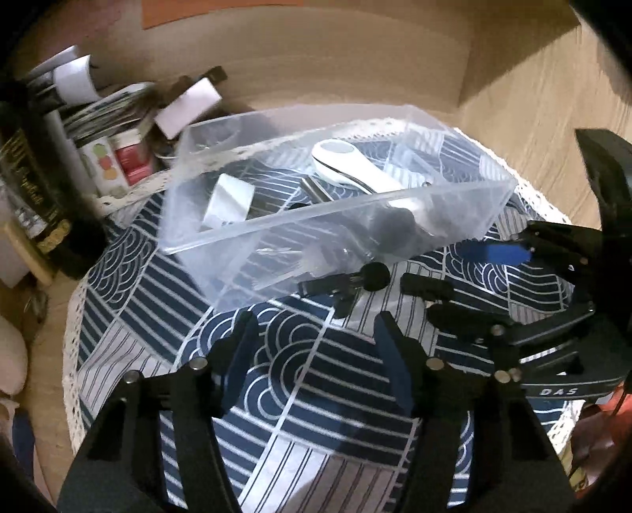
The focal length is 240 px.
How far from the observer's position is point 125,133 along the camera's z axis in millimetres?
152

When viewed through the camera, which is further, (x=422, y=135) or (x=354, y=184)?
(x=422, y=135)

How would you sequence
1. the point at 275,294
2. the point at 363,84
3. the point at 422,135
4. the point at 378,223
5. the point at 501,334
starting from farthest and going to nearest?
the point at 363,84 > the point at 422,135 > the point at 275,294 > the point at 378,223 > the point at 501,334

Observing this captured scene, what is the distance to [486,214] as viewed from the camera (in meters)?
0.168

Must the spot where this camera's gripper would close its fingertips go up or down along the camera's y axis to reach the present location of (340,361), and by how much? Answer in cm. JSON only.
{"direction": "down", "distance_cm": 2.5}

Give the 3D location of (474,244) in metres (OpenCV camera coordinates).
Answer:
(0.120, -0.009, 0.157)

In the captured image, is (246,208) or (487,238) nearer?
(246,208)

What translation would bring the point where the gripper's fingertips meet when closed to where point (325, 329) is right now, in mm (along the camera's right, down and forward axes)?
(6, 9, 12)

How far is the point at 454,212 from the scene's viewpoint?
145mm

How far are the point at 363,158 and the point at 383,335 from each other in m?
0.164

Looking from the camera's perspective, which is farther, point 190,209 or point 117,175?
point 117,175

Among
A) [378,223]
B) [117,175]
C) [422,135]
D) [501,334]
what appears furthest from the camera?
[422,135]

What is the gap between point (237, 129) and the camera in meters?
0.200

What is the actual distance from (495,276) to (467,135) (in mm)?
334

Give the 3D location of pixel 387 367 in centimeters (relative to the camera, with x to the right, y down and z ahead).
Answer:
(3.1, 4.8, 9.4)

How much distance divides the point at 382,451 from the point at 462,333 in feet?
0.254

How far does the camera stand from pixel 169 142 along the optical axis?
0.202m

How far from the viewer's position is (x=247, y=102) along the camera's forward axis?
267 millimetres

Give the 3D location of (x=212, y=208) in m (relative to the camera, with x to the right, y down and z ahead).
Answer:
(-0.071, -0.033, 0.153)

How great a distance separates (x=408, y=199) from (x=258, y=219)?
0.076m

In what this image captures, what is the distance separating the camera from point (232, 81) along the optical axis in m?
0.236

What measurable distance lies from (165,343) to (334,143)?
224mm

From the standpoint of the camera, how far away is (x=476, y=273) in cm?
17.4

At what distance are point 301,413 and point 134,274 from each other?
0.524 ft

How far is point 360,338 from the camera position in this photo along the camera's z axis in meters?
0.139

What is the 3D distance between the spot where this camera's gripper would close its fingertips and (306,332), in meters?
0.016

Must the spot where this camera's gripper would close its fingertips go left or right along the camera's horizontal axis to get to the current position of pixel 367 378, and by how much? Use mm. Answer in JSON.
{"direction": "right", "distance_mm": 29}
